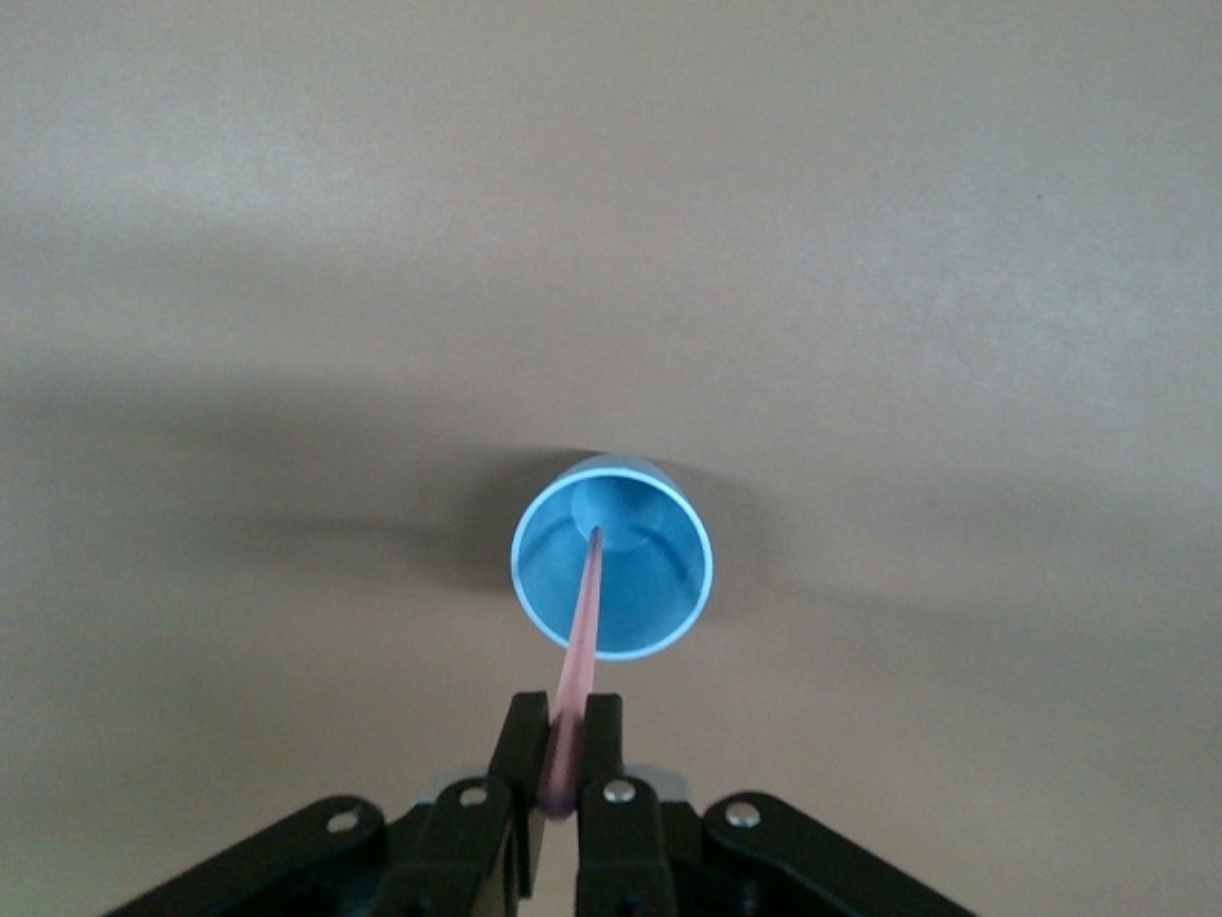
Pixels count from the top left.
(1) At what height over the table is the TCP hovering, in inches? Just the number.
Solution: 9.1
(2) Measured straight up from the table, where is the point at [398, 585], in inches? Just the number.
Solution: 0.0
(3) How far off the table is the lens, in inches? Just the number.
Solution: 15.0
